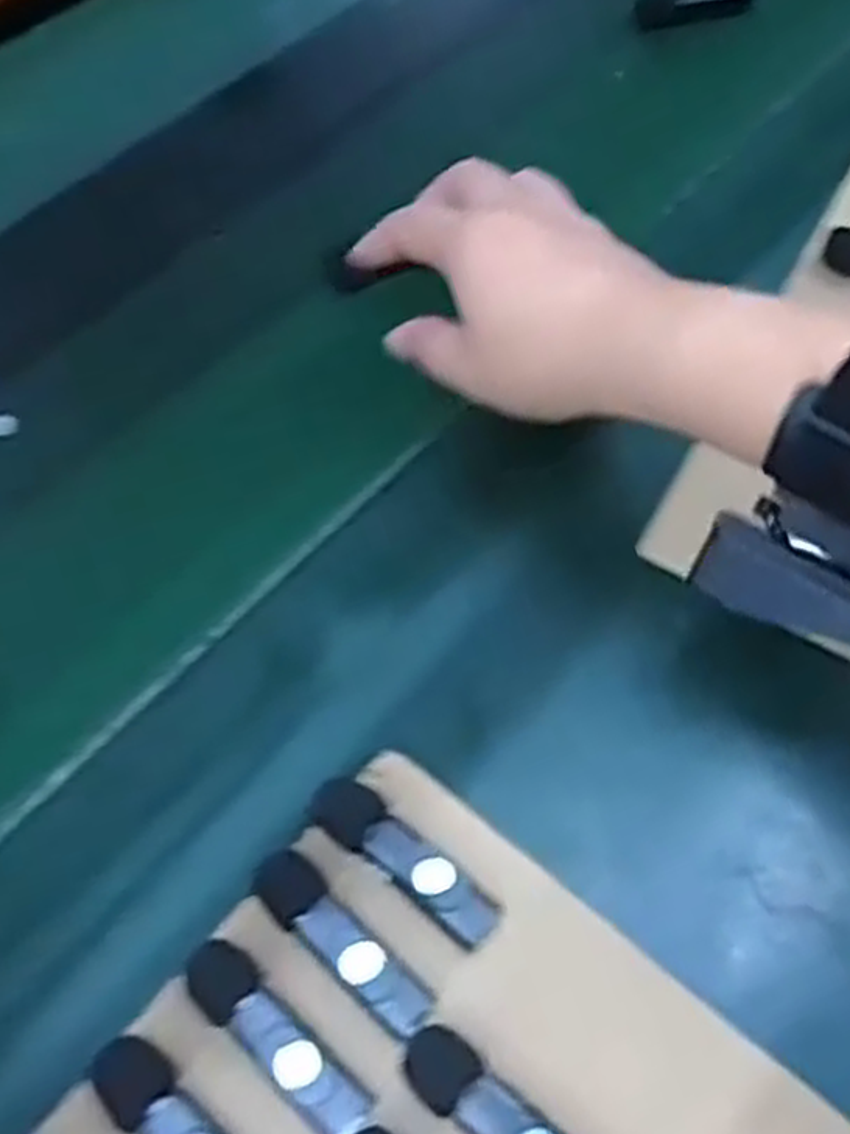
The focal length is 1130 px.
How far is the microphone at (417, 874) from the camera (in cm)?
34.6
